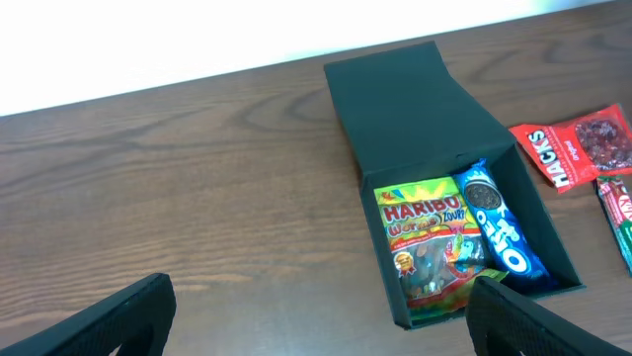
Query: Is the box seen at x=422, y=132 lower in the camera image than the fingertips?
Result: No
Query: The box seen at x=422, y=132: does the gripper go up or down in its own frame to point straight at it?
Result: Down
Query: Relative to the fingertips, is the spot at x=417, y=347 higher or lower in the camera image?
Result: Lower
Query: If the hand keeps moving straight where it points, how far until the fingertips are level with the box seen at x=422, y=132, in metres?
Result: 0.351 m
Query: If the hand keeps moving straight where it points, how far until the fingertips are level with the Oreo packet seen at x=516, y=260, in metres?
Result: 0.236 m
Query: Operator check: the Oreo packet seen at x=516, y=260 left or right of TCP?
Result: Right
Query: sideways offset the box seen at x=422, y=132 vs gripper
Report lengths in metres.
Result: 0.141 m right
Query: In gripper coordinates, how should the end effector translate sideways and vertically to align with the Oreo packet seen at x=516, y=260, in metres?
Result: 0.243 m right / 0.191 m down
